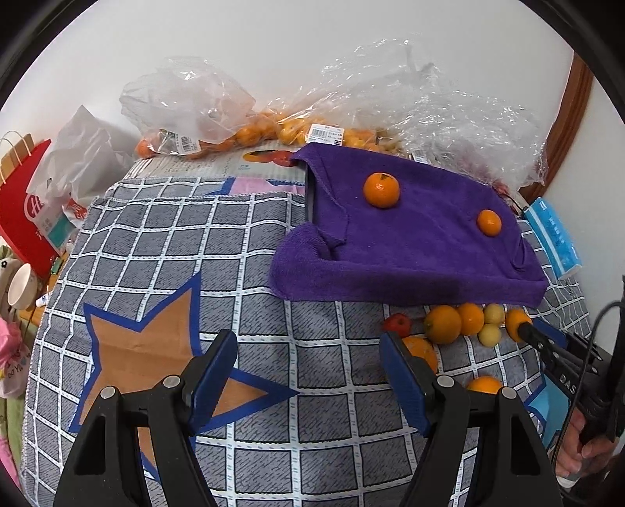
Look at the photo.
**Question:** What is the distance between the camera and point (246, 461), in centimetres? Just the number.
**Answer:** 11.2

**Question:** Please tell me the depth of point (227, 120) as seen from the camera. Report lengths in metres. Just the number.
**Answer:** 0.265

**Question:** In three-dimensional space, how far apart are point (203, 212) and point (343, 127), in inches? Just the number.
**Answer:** 9.8

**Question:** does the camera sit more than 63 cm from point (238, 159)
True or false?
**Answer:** False.

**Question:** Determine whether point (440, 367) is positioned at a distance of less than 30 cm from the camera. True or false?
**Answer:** True.

